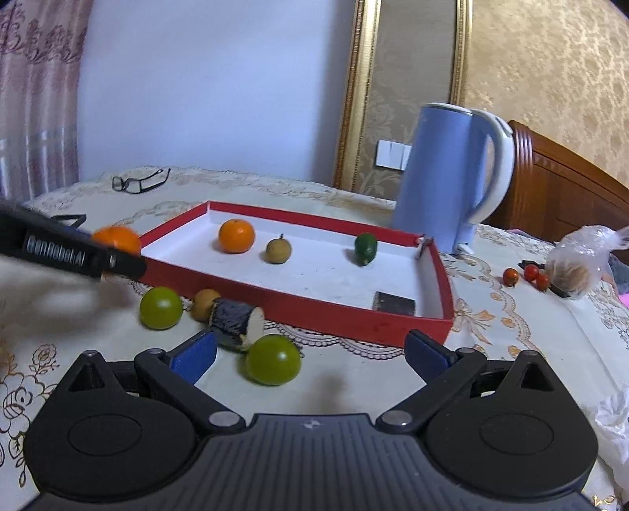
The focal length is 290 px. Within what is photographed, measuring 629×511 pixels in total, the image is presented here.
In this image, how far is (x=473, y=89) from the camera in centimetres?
83.2

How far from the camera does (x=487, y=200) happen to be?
1.176ft

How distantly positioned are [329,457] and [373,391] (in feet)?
0.51

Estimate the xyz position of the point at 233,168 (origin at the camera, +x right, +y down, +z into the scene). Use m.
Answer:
(-0.300, -0.362, 1.067)

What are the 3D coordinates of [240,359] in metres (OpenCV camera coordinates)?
(-0.051, 0.070, 0.201)

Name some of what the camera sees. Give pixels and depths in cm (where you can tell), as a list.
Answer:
- plastic bag (582, 263)
- longan (204, 304): 22.2 cm

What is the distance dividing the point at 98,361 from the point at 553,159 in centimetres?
137.4

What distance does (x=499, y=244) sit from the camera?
0.52 m

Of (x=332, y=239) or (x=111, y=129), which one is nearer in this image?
(x=332, y=239)

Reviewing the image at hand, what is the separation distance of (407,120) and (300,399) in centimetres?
95.6

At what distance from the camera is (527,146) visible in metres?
0.83

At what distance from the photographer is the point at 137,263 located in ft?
0.52

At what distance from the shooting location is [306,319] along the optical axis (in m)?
0.23

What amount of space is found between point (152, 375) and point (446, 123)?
45.9 cm

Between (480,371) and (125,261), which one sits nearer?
(480,371)

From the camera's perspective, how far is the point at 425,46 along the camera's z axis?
0.75 metres

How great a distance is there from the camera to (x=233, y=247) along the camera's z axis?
0.33m

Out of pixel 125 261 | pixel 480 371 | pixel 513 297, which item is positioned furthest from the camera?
pixel 513 297
